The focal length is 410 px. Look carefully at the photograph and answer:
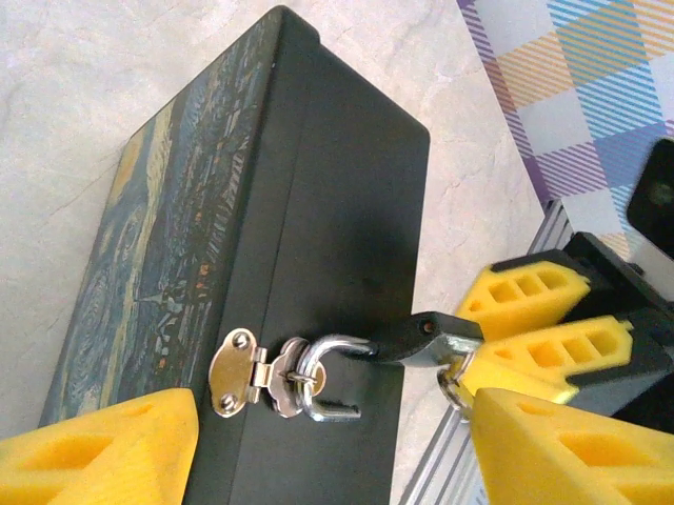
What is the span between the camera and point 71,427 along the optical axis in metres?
0.071

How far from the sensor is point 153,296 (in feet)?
0.485

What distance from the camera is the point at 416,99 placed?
47.4 cm

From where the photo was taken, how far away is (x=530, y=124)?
671mm

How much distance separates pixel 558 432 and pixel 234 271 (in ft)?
0.273

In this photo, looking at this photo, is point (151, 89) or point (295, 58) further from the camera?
point (151, 89)

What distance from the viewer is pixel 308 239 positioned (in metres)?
0.135

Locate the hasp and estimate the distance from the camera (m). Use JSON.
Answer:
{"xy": [237, 371], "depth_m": 0.110}

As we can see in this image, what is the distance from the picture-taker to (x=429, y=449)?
43.5cm

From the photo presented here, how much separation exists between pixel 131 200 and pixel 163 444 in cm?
16.5

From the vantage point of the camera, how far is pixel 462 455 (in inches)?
18.61

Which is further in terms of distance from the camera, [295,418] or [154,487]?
[295,418]

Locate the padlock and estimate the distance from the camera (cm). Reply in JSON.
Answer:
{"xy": [418, 340], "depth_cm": 13.8}

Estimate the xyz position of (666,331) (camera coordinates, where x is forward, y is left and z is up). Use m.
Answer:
(0.152, -0.125, -0.029)

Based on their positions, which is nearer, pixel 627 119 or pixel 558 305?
pixel 558 305

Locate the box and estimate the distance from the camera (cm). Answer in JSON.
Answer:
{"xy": [315, 189], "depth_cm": 13.9}

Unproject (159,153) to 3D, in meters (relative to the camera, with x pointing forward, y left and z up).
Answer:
(0.197, 0.082, 0.048)

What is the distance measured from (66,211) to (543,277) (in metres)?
0.259

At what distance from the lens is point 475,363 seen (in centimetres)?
14.8

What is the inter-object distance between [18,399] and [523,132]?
730mm
